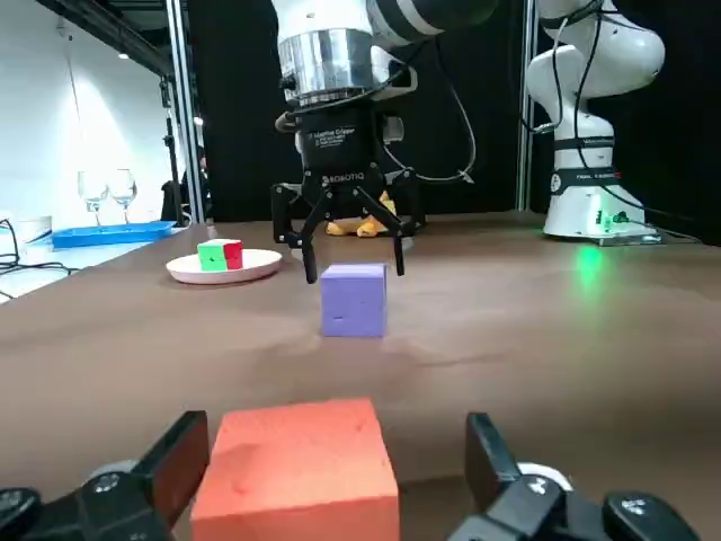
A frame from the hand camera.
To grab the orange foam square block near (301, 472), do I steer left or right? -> Left.
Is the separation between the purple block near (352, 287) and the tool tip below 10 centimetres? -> No.
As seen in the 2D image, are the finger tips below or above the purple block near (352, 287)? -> Below.
